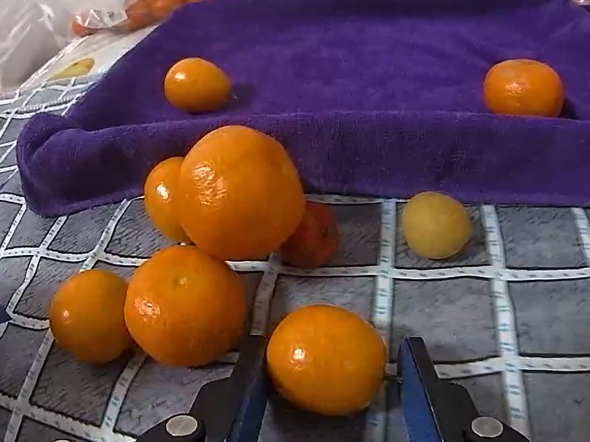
Q: Between the yellow-green fruit at (433,220) and the purple towel at (366,77), what's closest to the camera?
A: Of the yellow-green fruit at (433,220) and the purple towel at (366,77), nearest the camera position is the yellow-green fruit.
Q: What distance is the yellow fruit at (324,356) from the camera at? Give it in mm.
A: Relative to the camera, the yellow fruit at (324,356) sits at a depth of 101 millimeters.
Q: How broad is the yellow-green fruit at (433,220)? Give it in mm.
A: The real-world width of the yellow-green fruit at (433,220) is close to 25 millimeters.
Q: need width of the yellow fruit at (324,356)
Give it in mm.
A: From the image, the width of the yellow fruit at (324,356) is estimated at 32 millimeters.
